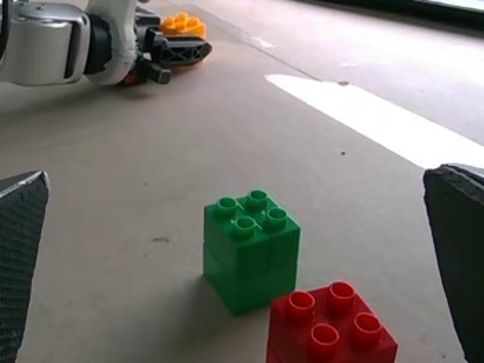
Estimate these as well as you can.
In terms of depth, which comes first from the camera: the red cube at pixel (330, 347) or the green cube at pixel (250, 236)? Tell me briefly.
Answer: The red cube is nearer.
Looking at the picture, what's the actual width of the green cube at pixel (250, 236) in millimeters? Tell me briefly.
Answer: About 41 mm.
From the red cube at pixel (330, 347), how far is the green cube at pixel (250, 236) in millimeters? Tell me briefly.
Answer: 62 mm or so.
